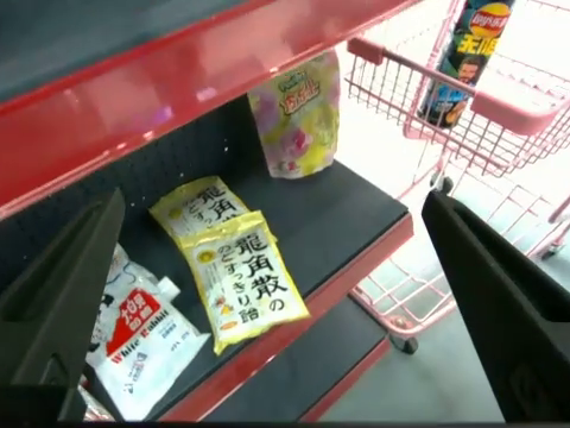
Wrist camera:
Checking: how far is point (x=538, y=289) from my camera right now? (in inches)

about 3.6 inches

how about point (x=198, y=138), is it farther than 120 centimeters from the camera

no

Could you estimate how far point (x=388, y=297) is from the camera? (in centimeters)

about 103.6 centimeters

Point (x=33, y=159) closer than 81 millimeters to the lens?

no

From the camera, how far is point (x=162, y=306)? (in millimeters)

about 498 millimeters

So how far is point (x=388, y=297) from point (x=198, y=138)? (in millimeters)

about 663 millimeters

